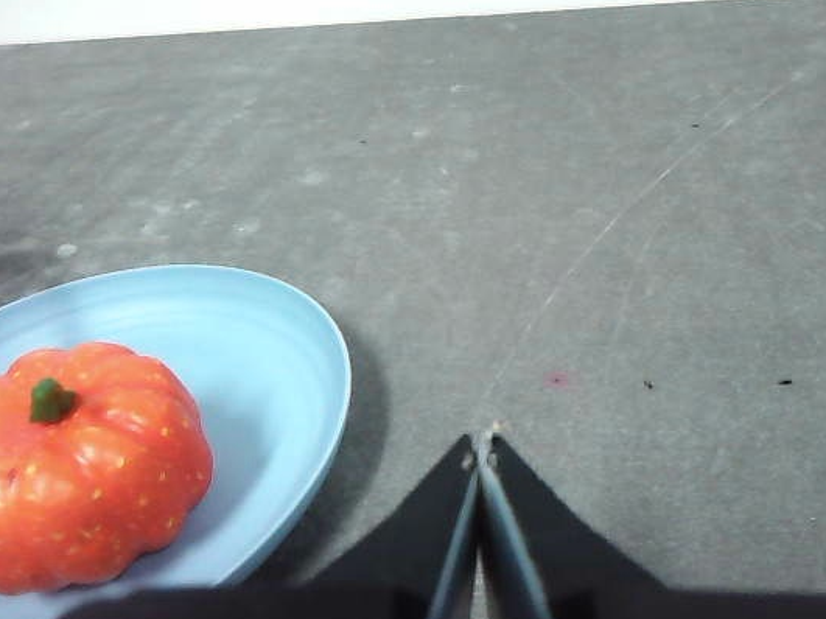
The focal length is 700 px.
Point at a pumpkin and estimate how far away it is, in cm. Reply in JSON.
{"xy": [83, 462], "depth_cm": 20.0}
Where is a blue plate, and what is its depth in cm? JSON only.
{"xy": [282, 364], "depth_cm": 30.0}
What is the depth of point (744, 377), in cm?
28.1
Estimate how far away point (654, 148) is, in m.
0.44
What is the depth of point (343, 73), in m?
0.59
